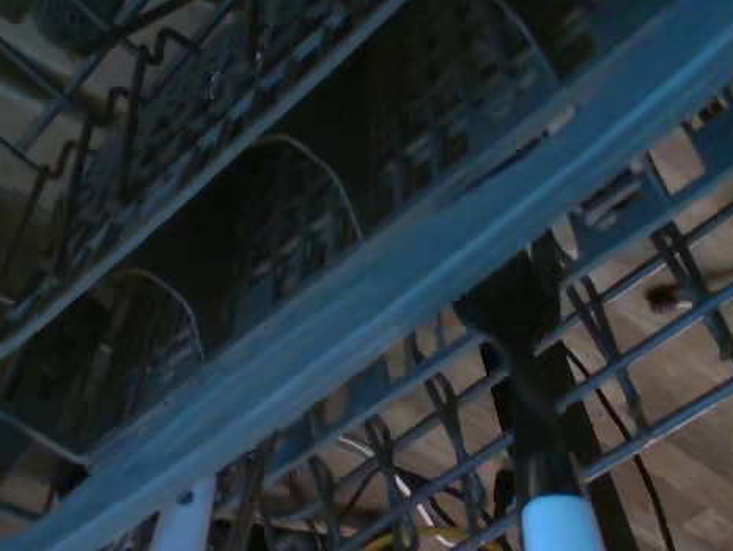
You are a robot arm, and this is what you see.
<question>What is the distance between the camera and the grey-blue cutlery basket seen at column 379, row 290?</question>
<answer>5.6 inches</answer>
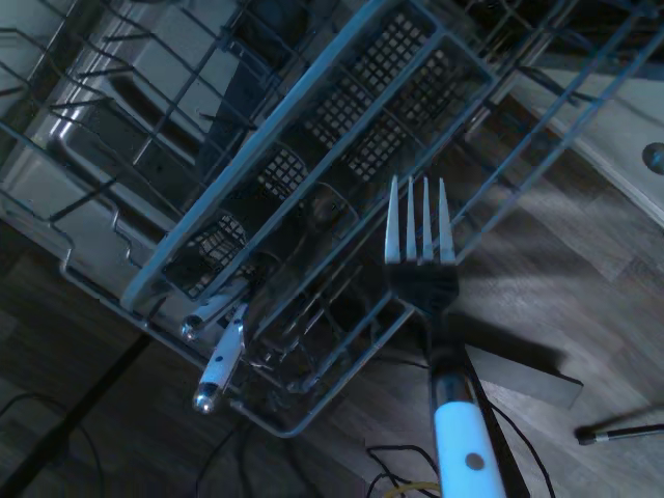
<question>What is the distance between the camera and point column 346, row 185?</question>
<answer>16.7 inches</answer>
